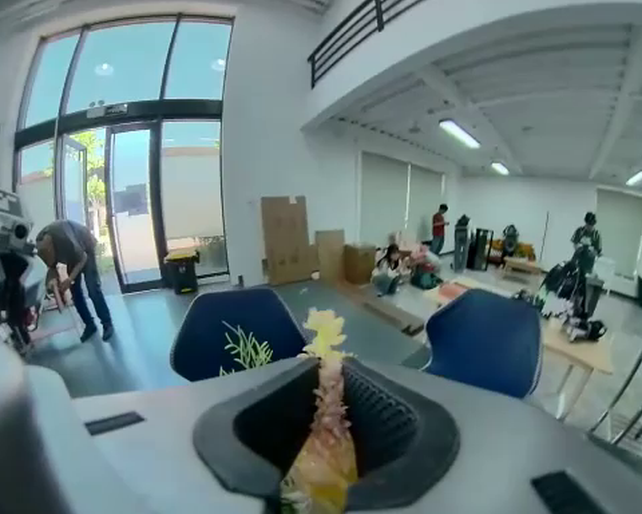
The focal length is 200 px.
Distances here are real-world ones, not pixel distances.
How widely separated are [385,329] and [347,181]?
2786 millimetres

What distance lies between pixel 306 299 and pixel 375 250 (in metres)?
1.76

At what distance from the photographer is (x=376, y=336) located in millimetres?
1728

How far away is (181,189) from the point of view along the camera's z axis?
2.62 metres

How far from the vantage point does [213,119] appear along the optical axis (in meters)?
2.56

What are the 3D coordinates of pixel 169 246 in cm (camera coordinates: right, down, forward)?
(-229.5, -16.2, 269.9)

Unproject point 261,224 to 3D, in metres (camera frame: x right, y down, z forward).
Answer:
(-0.911, -0.501, 3.034)

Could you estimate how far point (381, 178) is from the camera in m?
4.07

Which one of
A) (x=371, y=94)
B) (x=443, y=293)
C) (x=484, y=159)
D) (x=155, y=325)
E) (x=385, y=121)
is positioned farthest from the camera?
(x=484, y=159)

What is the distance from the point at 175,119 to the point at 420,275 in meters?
4.80

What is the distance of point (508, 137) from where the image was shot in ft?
8.28

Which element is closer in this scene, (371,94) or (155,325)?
(155,325)

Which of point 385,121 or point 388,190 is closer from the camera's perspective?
point 385,121

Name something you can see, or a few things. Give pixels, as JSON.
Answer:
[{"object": "flowers", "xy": [324, 420]}]

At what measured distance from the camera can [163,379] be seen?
1186mm

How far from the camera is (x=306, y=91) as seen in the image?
2.79 meters

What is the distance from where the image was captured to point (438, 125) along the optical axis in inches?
111.86

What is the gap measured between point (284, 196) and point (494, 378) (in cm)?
319.6
